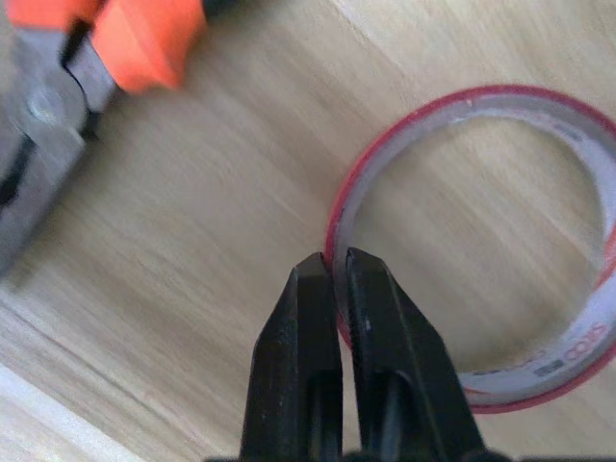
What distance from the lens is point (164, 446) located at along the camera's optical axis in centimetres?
12.8

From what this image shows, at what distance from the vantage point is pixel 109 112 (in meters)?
0.098

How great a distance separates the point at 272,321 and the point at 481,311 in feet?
0.253

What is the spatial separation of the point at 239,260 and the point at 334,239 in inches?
1.15

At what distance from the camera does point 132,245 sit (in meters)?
0.110

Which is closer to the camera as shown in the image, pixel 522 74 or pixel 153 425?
pixel 522 74

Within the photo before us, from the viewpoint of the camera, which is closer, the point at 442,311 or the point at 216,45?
the point at 216,45

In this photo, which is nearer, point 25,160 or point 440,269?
point 25,160

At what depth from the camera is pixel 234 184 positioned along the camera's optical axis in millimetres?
107

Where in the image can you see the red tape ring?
(540, 241)

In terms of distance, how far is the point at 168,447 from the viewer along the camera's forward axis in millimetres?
128

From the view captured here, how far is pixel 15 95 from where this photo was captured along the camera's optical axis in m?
0.087

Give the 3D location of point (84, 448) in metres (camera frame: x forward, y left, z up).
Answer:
(0.126, 0.074, -0.073)

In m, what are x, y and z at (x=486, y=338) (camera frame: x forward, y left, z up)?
(0.120, -0.058, -0.034)

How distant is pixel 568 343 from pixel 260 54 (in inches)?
4.99

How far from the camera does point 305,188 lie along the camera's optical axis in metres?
0.108

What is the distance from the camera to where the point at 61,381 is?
0.119 meters

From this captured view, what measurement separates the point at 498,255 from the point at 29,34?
5.33 inches
